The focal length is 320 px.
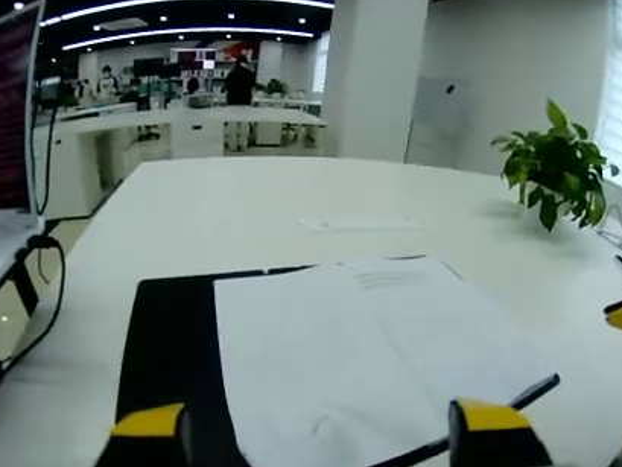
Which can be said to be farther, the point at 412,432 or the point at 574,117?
the point at 574,117

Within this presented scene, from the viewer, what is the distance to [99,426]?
0.201 meters

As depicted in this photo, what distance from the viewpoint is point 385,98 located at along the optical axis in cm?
276.9

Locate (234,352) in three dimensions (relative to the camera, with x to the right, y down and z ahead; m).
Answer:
(-0.080, 0.123, 0.312)

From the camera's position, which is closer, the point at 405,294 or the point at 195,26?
the point at 405,294

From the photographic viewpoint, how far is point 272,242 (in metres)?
0.539

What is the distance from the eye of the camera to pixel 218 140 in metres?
2.232

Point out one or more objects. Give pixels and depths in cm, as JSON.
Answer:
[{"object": "potted plant", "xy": [557, 171], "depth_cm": 67.5}]

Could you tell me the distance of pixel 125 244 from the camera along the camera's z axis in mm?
491

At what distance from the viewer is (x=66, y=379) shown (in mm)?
235

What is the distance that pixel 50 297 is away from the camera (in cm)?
34.3

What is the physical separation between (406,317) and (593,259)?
0.743 m

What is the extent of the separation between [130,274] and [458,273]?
52.6 cm

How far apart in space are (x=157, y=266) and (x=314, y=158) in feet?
2.651

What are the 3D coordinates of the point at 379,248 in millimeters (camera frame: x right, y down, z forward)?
(120, 26, 551)

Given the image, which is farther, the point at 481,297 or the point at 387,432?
the point at 481,297

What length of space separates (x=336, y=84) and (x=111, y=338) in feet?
9.830

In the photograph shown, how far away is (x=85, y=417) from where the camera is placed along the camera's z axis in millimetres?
205
